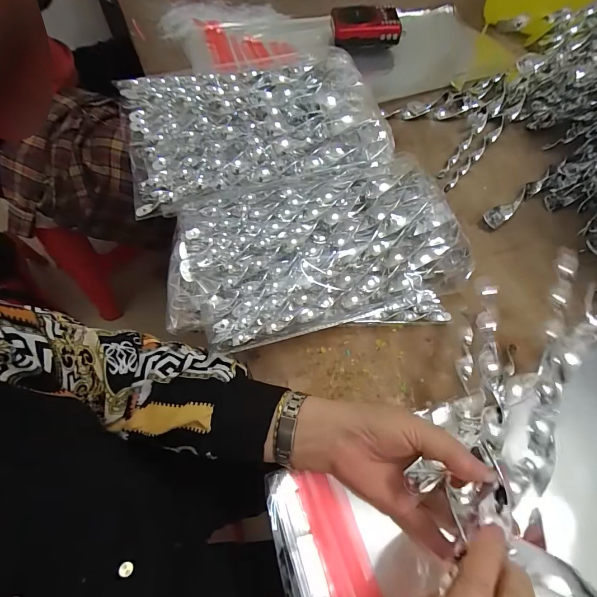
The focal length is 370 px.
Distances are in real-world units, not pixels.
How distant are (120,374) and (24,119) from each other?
60.2cm

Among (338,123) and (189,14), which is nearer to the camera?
(338,123)

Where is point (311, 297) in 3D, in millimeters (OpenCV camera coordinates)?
(13, 0, 377)

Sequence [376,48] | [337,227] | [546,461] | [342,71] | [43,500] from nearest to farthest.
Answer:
[546,461] → [337,227] → [342,71] → [43,500] → [376,48]

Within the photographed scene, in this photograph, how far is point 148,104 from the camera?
450 millimetres

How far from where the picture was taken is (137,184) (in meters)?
0.414

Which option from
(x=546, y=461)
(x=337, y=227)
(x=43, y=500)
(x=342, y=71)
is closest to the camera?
(x=546, y=461)

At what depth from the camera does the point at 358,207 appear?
43.1 cm

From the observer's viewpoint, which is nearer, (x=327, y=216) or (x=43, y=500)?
(x=327, y=216)

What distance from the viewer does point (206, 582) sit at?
1.671ft

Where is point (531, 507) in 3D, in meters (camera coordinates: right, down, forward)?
(0.189, 0.169, 0.297)

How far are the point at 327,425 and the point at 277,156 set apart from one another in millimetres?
310

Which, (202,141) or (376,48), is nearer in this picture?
(202,141)

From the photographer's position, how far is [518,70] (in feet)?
2.026

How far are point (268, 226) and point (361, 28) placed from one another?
487mm

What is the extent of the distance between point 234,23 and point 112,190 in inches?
15.53

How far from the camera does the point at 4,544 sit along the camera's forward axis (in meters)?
0.487

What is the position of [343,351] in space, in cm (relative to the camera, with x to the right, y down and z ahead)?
(5.0, 5.8, 40.5)

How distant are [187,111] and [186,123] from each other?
0.015m

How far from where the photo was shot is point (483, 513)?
0.253m

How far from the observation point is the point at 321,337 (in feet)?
1.349

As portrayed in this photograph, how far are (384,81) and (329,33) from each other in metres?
0.159

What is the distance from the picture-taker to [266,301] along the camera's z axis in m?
0.360
